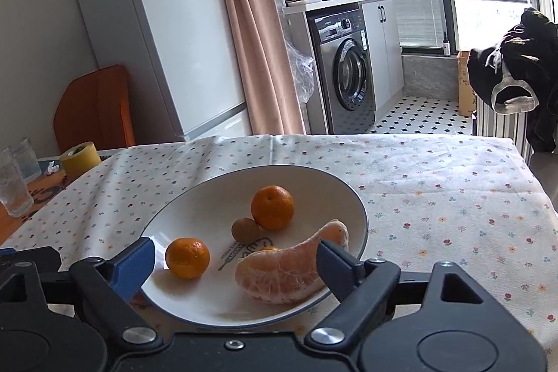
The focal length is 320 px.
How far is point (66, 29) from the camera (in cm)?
121.0
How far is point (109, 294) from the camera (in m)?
0.072
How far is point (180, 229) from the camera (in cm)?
32.4
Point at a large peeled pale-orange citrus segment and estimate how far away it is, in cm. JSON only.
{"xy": [285, 276], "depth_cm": 22.2}
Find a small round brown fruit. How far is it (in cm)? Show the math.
Location: (245, 229)
Opposite edges: (241, 218), (249, 243)
Size in the image = sqrt((249 - 241)**2 + (243 - 218)**2) = 26 px
Physical size ~ 2.5 cm
Depth = focal length * physical size / size in the image = 320 * 2.5 / 26 = 30.8 cm
